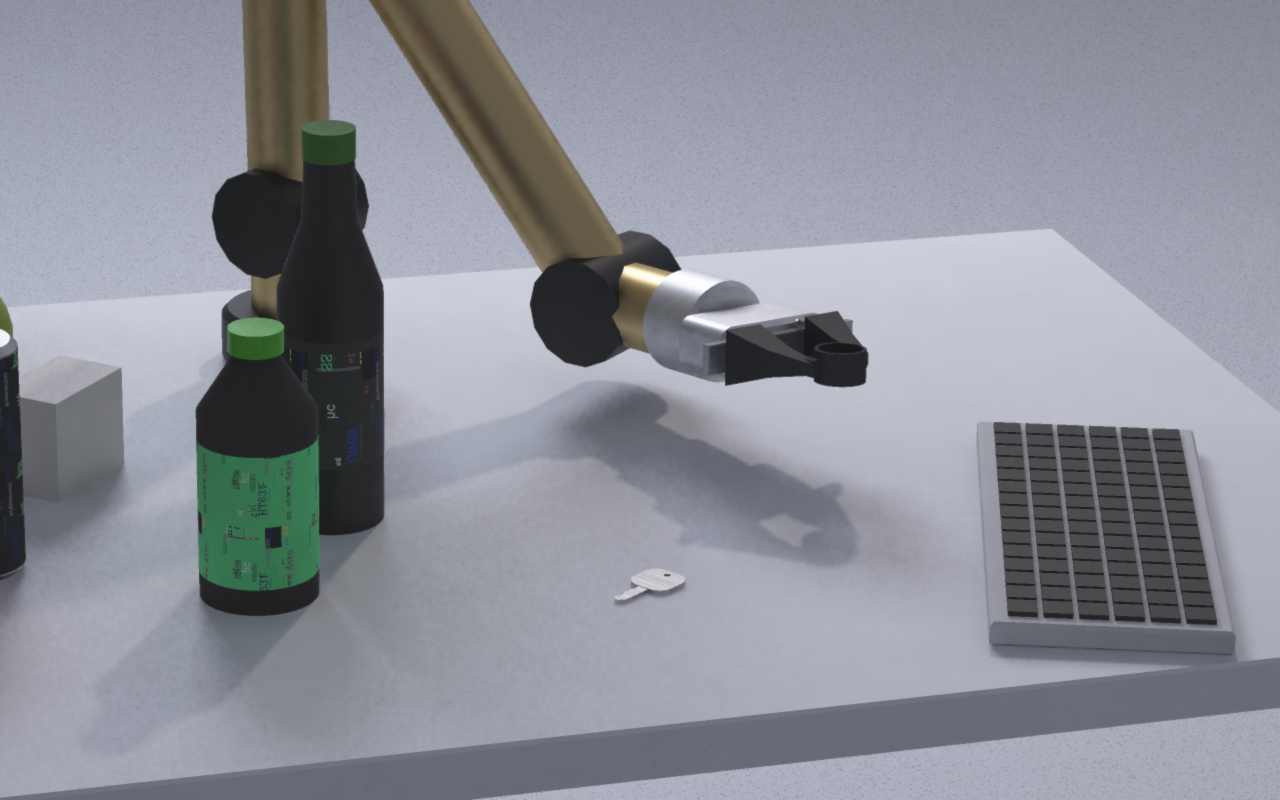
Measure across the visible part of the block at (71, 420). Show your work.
True size ≈ 8.3 cm
Edge pixels: (69, 357), (74, 493)
Size in the image = sqrt((74 - 69)^2 + (493 - 357)^2) = 136 px
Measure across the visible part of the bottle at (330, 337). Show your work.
True size ≈ 23.6 cm
Edge pixels: (330, 120), (330, 534)
Size in the image = 534 - 120 = 414 px
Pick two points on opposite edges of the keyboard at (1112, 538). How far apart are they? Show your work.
True size ≈ 13.0 cm
Edge pixels: (982, 533), (1215, 542)
Size in the image = sqrt((1215 - 982)^2 + (542 - 533)^2) = 233 px
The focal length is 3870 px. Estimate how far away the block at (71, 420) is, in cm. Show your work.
Distance = focal length * true size / size in the image = 3870 * 8.3 / 136 = 236.2 cm
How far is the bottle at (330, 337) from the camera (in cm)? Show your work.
Distance = focal length * true size / size in the image = 3870 * 23.6 / 414 = 220.6 cm
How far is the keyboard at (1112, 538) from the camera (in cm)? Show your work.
Distance = focal length * true size / size in the image = 3870 * 13.0 / 233 = 215.9 cm
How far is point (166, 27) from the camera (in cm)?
568.7
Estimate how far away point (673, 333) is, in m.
2.30
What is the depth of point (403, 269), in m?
4.68
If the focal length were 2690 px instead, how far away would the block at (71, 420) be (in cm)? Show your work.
Distance = focal length * true size / size in the image = 2690 * 8.3 / 136 = 164.2 cm
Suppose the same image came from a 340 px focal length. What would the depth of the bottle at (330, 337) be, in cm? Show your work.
Distance = focal length * true size / size in the image = 340 * 23.6 / 414 = 19.4 cm
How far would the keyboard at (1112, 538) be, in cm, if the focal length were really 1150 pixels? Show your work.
Distance = focal length * true size / size in the image = 1150 * 13.0 / 233 = 64.2 cm
